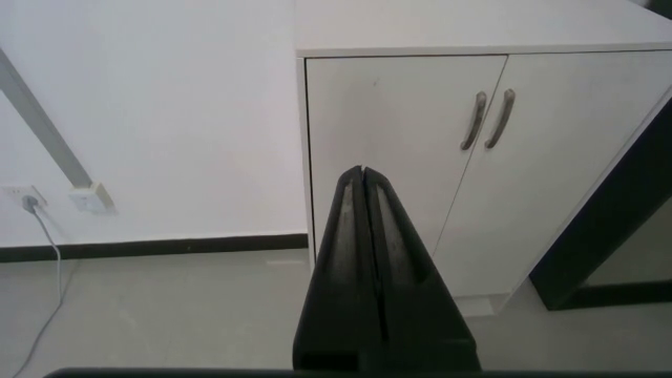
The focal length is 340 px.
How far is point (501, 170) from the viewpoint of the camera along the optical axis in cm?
52.2

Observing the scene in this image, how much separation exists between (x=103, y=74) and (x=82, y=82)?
4.8cm

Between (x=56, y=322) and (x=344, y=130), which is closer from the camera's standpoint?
(x=344, y=130)

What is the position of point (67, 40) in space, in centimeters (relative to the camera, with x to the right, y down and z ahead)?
(-46.2, -26.6, 59.4)

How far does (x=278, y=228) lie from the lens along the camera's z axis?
981 mm

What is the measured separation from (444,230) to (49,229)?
39.67 inches

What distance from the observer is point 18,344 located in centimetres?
85.8

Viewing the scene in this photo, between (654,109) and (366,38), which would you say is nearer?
(366,38)

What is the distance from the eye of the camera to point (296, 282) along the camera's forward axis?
3.184 feet

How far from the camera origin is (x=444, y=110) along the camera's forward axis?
43.3cm

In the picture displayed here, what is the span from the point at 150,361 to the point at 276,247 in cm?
41.5

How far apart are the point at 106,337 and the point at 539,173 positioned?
1032mm

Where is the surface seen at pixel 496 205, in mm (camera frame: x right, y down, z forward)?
(273, 19, 582)

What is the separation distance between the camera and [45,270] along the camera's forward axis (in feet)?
3.228

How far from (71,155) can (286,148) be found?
46.8cm

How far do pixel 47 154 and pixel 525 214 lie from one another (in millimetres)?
985

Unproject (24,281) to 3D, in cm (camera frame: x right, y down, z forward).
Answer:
(-86.7, 24.6, 96.1)

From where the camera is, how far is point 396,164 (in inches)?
19.24

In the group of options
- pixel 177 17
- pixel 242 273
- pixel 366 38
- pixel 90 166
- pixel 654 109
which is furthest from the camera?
pixel 242 273

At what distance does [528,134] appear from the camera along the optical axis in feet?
1.563

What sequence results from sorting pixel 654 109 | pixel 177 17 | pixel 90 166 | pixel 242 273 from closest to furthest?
pixel 654 109
pixel 177 17
pixel 90 166
pixel 242 273

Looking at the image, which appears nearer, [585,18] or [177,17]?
[585,18]

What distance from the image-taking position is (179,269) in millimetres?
988
